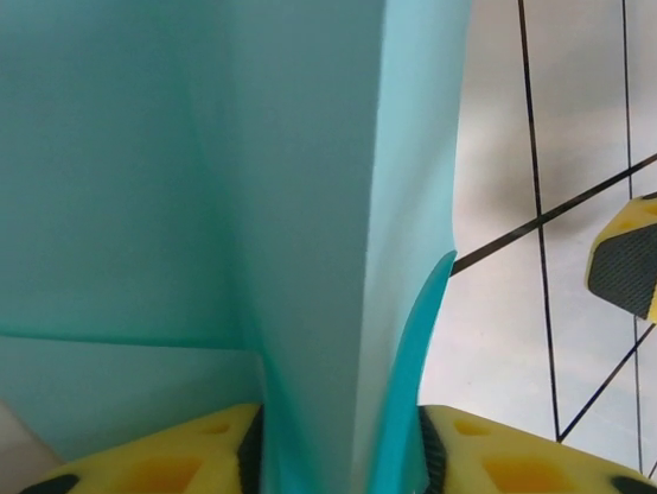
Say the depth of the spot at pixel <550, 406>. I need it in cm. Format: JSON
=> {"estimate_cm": 19.5}
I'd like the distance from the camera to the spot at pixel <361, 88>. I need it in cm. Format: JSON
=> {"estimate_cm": 10.6}
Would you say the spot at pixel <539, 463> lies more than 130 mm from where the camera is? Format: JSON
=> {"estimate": false}
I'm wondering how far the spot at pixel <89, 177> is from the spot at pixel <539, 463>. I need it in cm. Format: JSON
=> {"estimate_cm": 8.4}
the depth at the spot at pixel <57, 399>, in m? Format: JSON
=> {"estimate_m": 0.077}
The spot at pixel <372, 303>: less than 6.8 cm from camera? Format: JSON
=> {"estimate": false}
